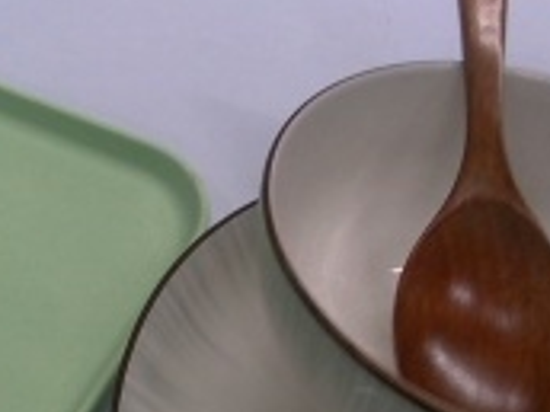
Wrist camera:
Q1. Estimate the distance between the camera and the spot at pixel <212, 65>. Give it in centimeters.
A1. About 30.3 centimetres

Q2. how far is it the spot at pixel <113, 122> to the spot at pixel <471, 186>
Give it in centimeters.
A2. About 14.2 centimetres

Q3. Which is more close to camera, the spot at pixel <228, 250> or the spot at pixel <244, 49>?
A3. The spot at pixel <228, 250>

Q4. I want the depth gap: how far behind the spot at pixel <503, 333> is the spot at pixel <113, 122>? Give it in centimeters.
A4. About 10.1 centimetres

